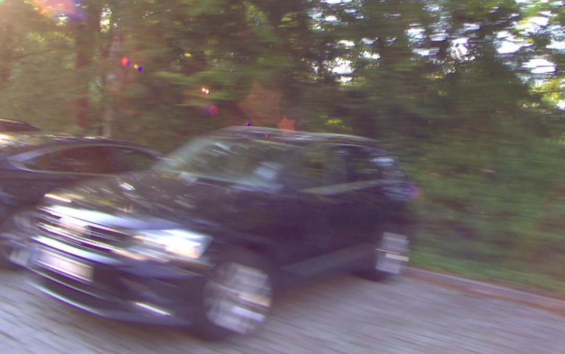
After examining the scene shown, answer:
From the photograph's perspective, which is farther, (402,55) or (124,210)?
(402,55)

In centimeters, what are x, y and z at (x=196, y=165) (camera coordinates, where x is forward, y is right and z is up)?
(485, -78, 10)

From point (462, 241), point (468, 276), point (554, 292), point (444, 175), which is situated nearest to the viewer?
point (554, 292)

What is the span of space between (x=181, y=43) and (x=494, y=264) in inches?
252

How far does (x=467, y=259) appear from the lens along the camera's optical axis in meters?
6.65

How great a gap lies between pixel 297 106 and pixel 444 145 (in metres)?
3.26

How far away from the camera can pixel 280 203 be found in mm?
4191

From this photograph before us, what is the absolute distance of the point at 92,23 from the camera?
46.1 ft

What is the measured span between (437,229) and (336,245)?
7.12 ft

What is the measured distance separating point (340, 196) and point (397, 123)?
425 centimetres

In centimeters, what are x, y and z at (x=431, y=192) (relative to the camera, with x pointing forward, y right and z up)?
(740, 218, -22)

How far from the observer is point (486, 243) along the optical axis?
661 cm

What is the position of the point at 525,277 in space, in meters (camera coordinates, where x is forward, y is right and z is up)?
(6.16, 3.00, -1.19)

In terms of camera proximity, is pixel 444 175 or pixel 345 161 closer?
pixel 345 161

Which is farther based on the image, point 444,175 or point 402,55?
point 402,55

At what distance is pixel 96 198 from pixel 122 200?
0.92ft

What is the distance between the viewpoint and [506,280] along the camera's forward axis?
615cm

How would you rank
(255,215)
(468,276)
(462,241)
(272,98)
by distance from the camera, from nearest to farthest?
(255,215) < (468,276) < (462,241) < (272,98)

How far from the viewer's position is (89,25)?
15057 mm

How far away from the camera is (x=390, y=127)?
891 centimetres

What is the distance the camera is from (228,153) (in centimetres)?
479

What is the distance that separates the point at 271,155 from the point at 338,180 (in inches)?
31.0

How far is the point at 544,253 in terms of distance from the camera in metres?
6.72
